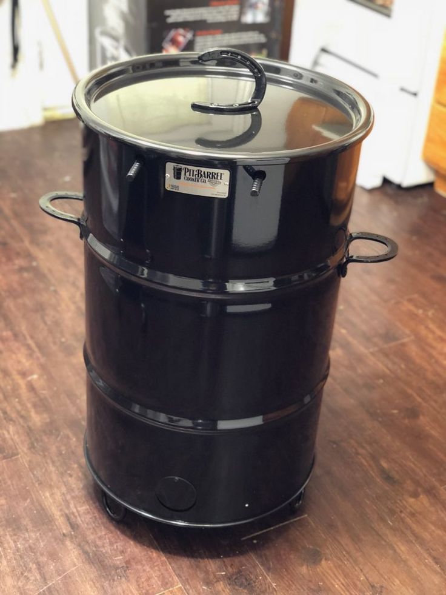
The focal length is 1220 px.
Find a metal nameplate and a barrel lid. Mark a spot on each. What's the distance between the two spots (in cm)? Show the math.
Metal nameplate: at (197, 180), depth ≈ 188.4 cm
Barrel lid: at (223, 108), depth ≈ 202.0 cm
Offset across the image ≈ 13.9 cm
Depth offset = 202.0 - 188.4 = 13.6 cm
Total distance = √(offset across the image² + depth offset²) = √(13.9² + 13.6²) = 19.4 cm
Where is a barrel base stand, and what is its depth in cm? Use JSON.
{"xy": [122, 507], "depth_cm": 231.1}
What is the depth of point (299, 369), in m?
2.138
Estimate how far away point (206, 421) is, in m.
2.109
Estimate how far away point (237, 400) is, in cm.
209.3
